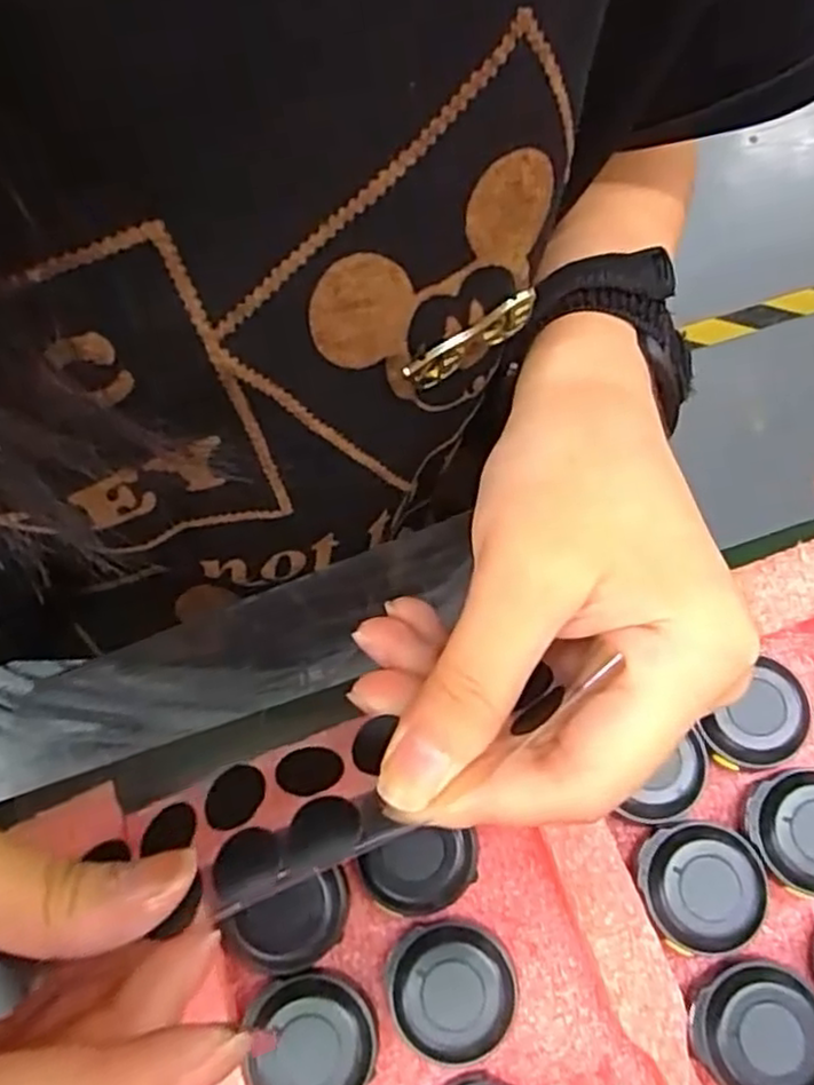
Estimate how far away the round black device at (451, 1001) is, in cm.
18.4
